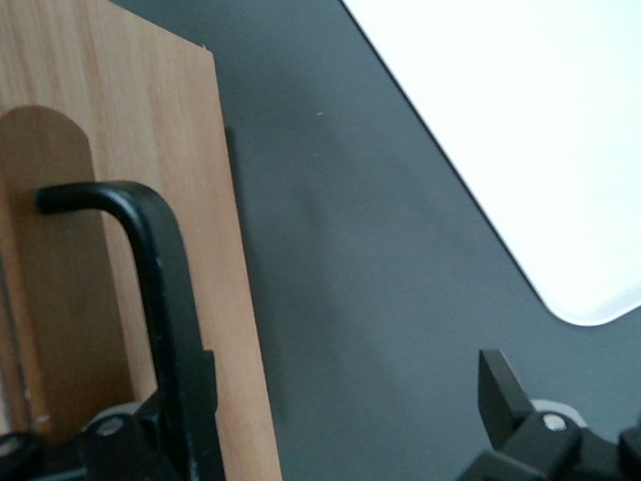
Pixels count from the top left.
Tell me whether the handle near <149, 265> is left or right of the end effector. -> left
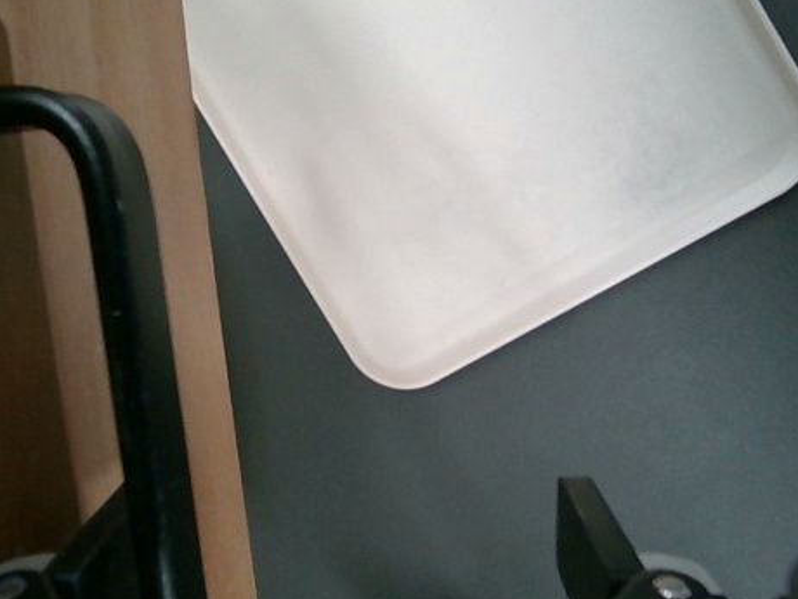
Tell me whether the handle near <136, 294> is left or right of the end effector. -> left
